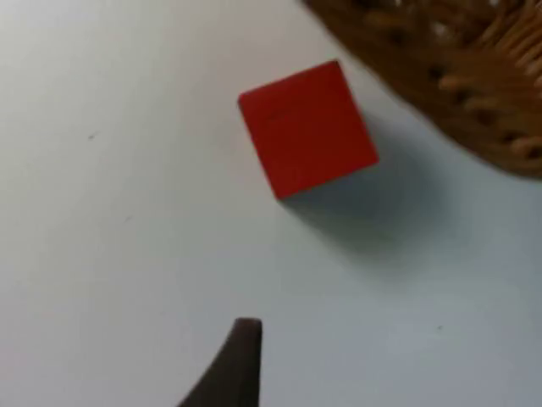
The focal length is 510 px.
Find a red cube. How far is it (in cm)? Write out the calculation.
Location: (303, 120)
Opposite edges: (288, 77), (327, 180)
Span in pixels = sqrt((327 - 288)^2 + (180 - 77)^2) = 110 px
Actual span: about 4.8 cm
Depth = focal length * actual span / span in pixels = 510 * 4.8 / 110 = 22.3 cm
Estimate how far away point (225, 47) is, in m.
0.274
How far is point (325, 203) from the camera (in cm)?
27.4
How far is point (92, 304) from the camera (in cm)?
27.2
